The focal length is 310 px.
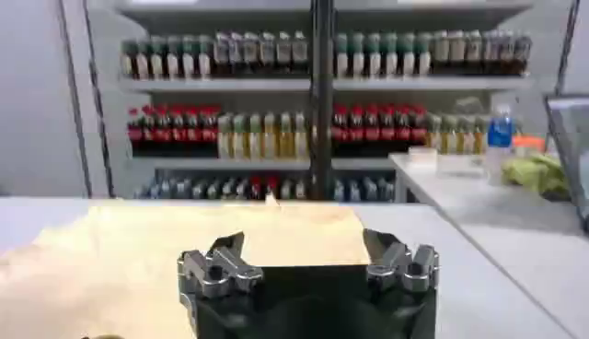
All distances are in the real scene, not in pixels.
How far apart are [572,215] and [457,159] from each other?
1.307 ft

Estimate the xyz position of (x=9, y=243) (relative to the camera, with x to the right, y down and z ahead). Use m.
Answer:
(-0.423, 0.100, 0.443)

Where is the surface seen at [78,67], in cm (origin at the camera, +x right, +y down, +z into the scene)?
(-93.1, -45.6, 127.9)

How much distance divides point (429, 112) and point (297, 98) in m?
0.569

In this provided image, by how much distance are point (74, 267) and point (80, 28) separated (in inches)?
50.83

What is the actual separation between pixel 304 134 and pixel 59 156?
177.0cm

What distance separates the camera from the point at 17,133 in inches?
77.18

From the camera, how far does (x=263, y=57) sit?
1.251 meters

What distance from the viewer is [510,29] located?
134.3cm

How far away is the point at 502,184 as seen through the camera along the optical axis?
27.86 inches

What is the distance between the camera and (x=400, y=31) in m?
1.315

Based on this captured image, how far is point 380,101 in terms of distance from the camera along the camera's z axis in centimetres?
136.9

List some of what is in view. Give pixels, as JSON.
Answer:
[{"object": "clothes", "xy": [184, 244]}]

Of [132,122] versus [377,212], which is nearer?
[377,212]

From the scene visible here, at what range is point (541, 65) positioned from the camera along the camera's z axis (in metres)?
1.344

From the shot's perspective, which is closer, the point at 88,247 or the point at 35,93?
the point at 88,247

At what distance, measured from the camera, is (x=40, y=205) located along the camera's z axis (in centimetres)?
57.2

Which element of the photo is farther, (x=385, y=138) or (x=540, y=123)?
(x=540, y=123)
